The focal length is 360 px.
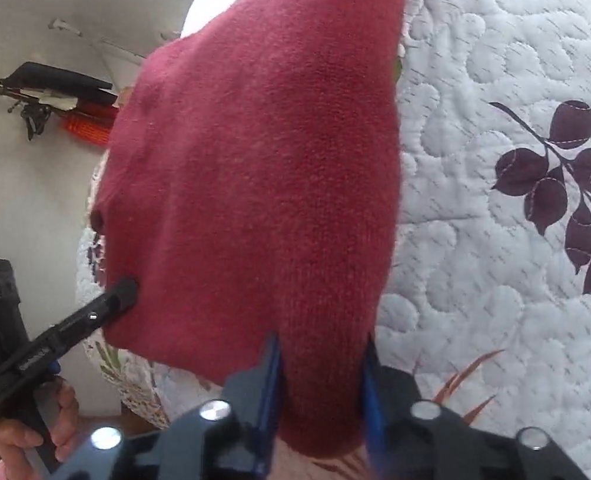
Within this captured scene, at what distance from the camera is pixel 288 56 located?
0.396ft

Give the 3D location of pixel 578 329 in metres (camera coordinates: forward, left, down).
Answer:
(0.109, -0.113, 0.035)

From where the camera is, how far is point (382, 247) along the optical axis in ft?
0.371

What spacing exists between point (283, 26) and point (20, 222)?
2506mm

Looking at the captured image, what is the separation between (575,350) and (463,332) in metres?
0.051

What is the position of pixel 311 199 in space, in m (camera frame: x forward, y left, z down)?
(0.112, -0.005, -0.013)

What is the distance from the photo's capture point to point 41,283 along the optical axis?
77.56 inches

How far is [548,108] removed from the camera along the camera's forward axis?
0.119 m

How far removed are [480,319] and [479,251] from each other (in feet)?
0.091

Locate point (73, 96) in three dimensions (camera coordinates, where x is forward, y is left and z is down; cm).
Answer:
(178.5, 136.9, -88.7)

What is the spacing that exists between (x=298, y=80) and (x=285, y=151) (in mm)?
27

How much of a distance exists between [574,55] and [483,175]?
2.97 inches

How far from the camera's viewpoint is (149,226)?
0.701 ft

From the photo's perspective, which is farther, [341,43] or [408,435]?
[341,43]

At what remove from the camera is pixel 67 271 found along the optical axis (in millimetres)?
2114

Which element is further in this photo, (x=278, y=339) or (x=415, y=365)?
(x=415, y=365)

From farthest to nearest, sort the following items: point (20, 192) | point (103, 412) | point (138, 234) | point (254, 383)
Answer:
point (103, 412) > point (20, 192) > point (138, 234) > point (254, 383)

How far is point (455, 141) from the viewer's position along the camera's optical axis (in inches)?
5.61

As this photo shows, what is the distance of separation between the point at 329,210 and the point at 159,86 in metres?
0.187

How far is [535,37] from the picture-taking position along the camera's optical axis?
4.68 inches

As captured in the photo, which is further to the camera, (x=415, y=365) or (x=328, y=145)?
(x=415, y=365)

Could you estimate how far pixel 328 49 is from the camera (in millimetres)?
116

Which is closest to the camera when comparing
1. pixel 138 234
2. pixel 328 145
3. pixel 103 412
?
pixel 328 145
